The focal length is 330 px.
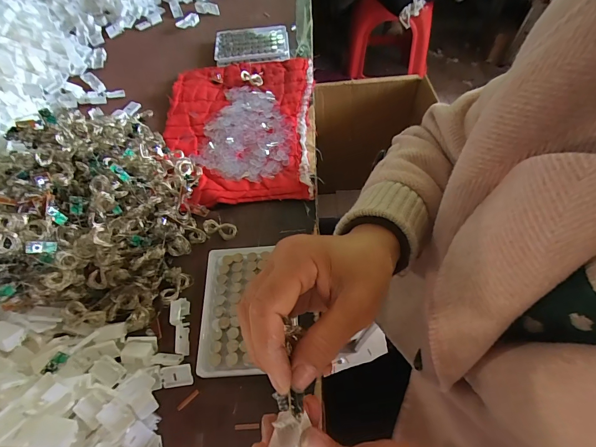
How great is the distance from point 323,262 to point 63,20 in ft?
2.736

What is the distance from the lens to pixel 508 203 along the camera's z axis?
7.89 inches

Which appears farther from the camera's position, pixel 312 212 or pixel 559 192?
pixel 312 212

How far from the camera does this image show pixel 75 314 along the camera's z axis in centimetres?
30.8

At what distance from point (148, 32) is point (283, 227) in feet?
1.893

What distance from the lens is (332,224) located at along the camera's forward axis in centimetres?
58.9

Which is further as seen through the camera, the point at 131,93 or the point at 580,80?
the point at 131,93

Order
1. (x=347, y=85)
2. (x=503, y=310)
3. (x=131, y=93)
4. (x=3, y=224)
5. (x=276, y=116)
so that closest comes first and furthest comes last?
(x=503, y=310) → (x=3, y=224) → (x=276, y=116) → (x=131, y=93) → (x=347, y=85)

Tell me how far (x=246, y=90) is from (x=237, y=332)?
390mm

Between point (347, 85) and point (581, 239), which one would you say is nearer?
point (581, 239)

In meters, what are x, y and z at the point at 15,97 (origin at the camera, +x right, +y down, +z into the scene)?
(-0.440, -0.196, 0.520)

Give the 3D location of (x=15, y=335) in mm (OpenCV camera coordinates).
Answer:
(-236, 94, 280)

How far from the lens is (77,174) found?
1.198 ft

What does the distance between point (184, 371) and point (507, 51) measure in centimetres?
200.9

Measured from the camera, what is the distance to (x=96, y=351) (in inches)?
12.36

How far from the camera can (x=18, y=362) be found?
0.936ft

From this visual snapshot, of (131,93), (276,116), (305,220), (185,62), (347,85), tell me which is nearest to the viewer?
(305,220)

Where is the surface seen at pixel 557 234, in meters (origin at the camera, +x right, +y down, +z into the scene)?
(0.135, 0.006, 0.174)

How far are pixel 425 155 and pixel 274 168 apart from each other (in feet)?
0.659

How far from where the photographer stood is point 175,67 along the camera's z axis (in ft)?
2.262

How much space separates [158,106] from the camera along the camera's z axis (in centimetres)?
53.2

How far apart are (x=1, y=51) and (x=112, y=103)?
176 millimetres

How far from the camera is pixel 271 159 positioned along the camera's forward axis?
1.504 ft
